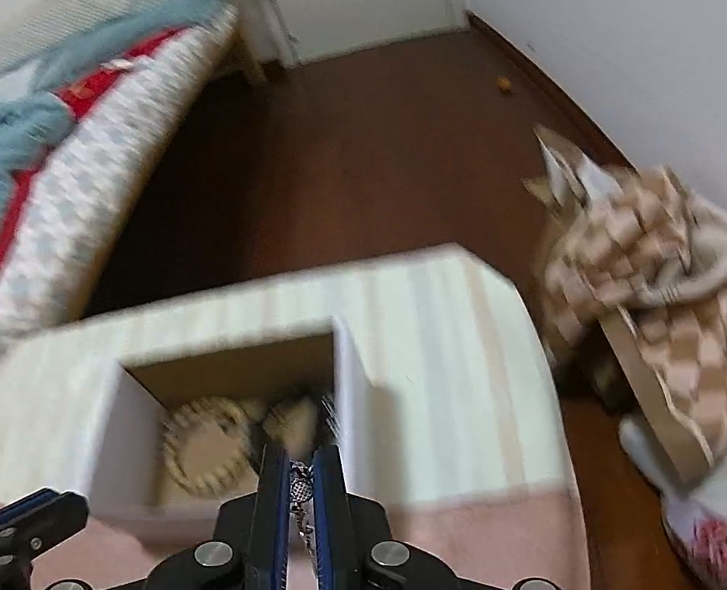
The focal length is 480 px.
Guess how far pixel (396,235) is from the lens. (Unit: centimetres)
113.9 cm

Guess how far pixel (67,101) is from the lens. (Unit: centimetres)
123.1 cm

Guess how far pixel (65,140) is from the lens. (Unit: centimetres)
86.2 cm

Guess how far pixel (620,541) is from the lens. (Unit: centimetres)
57.1 cm

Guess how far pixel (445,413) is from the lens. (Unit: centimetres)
31.5 cm

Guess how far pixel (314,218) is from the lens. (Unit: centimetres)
125.5 cm

